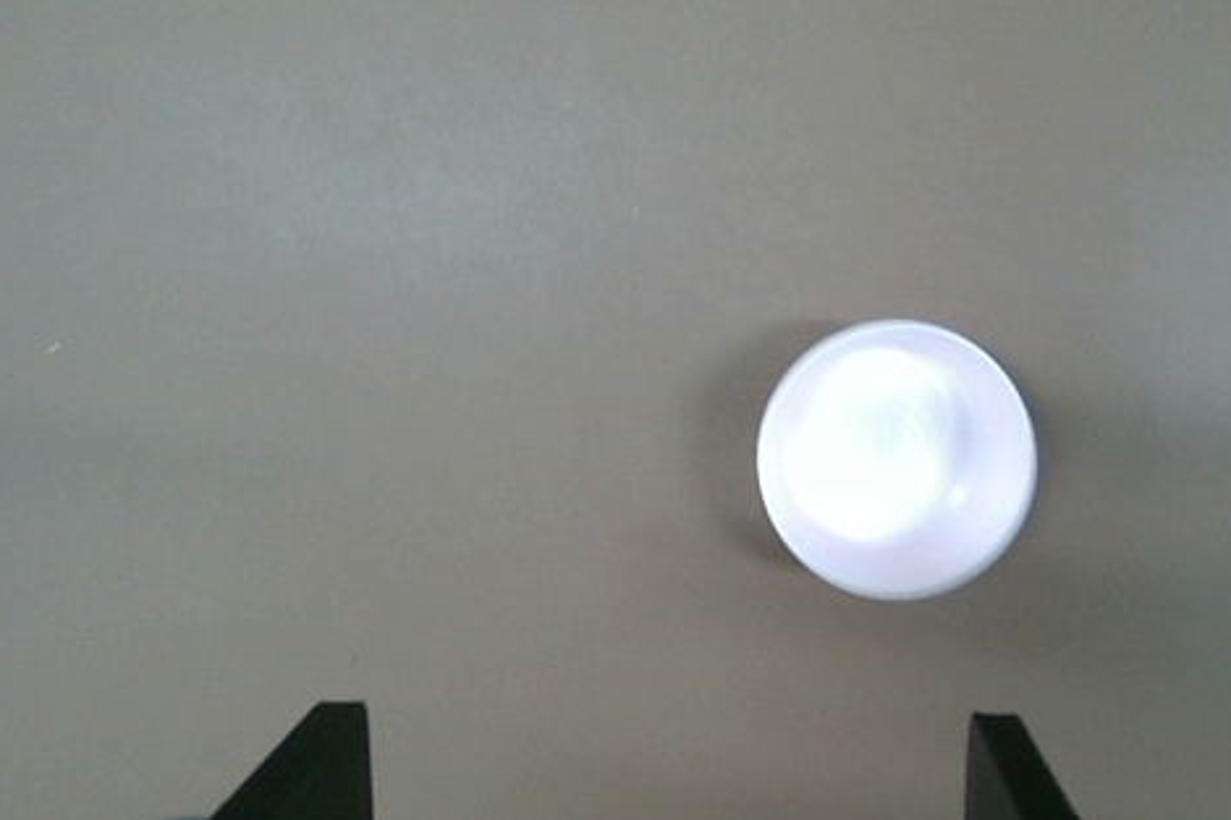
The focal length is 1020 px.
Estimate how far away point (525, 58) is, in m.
0.466
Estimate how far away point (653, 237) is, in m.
0.471
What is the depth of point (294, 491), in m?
0.480
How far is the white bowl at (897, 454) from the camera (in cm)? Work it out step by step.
Actual span ≈ 12.2 cm
Edges: (897, 320), (897, 598)
Span in the image = 598 - 320 = 278 px
Distance = focal length * actual span / span in the image = 1020 * 12.2 / 278 = 44.8 cm
